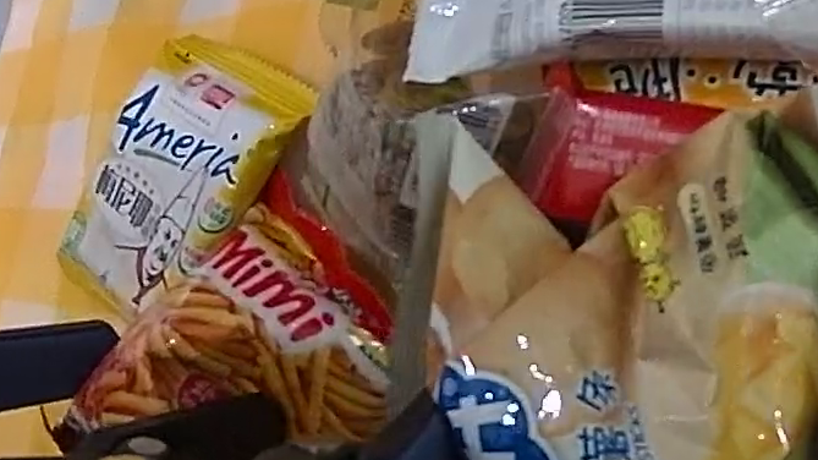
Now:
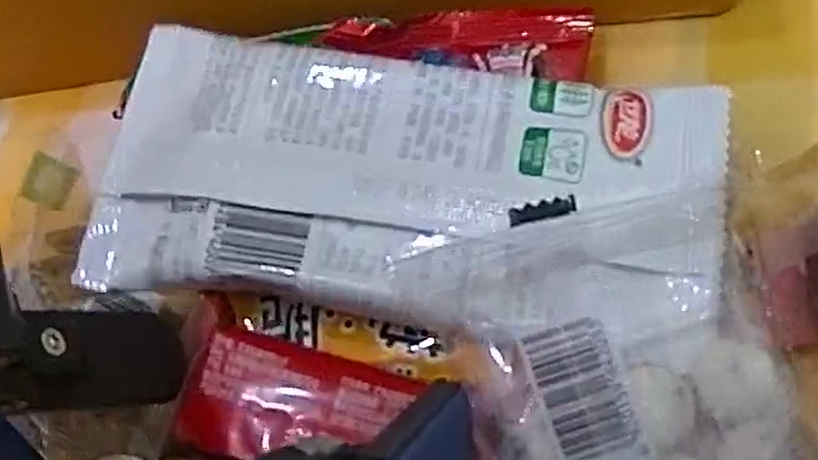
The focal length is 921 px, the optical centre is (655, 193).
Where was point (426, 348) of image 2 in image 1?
[800, 94]
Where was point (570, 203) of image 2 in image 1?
out of view
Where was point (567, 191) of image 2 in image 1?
out of view
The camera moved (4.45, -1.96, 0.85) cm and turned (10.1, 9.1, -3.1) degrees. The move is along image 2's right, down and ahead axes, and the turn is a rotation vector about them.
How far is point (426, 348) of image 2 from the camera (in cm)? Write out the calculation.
Match in image 1: (800, 94)
Lens distortion: too large to triangulate
Depth by eye ~ 17.2 cm
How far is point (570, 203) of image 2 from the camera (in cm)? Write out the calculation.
Match in image 1: out of view, so can't triangulate
Depth by eye ~ 17.6 cm
